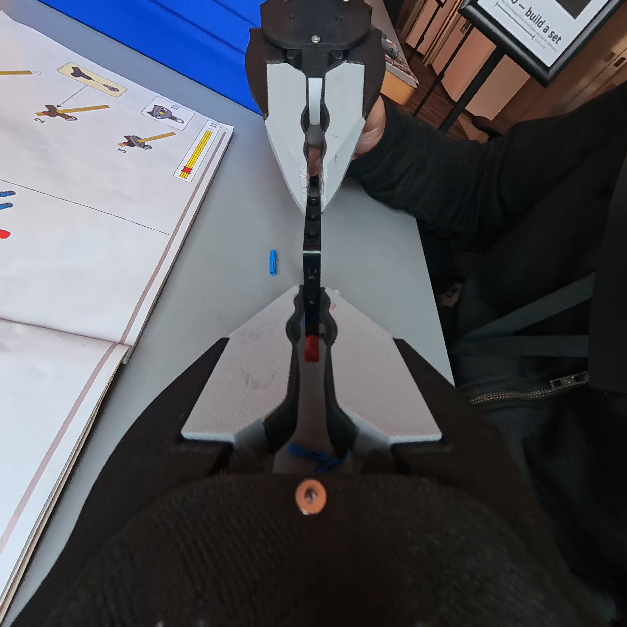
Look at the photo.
For this image, determine the depth of the spot at (x=258, y=275). Answer in cm.
Answer:
20.6 cm
distance from camera to the grey table at (x=366, y=244)? Answer in cm.
Answer:
28.8 cm
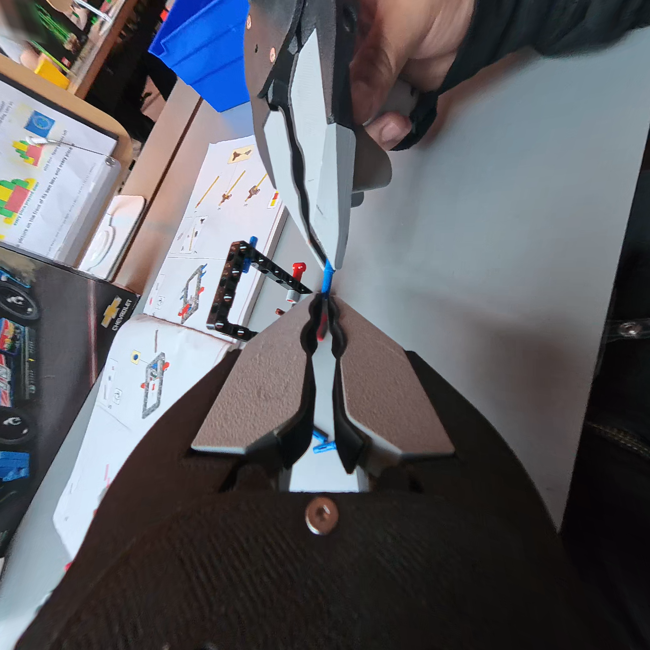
For this image, determine the depth of the blue bin at (x=207, y=52). Answer in cm.
Answer:
34.1 cm
distance from camera to the small blue pin at (x=327, y=278)? Answer in cm.
Answer:
14.9 cm
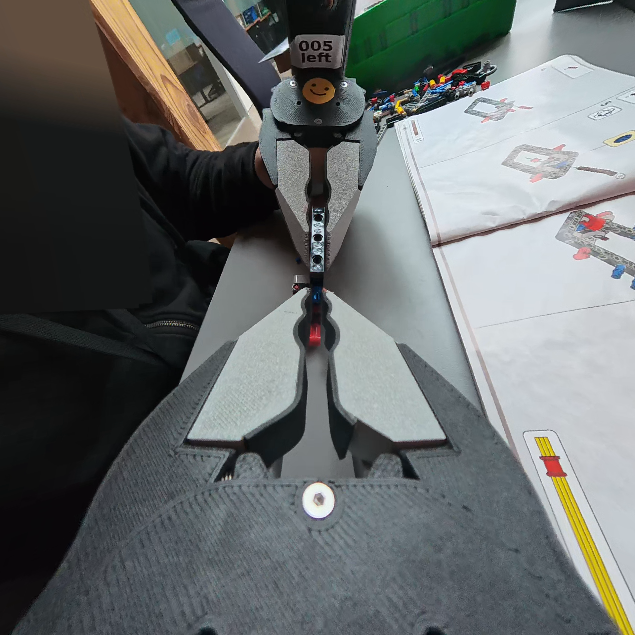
For this image, determine the depth of the spot at (x=629, y=2). Answer in cm.
Answer:
30.8 cm
distance from camera to the open instruction booklet at (x=532, y=275)? Answer in cm.
Answer:
17.5 cm
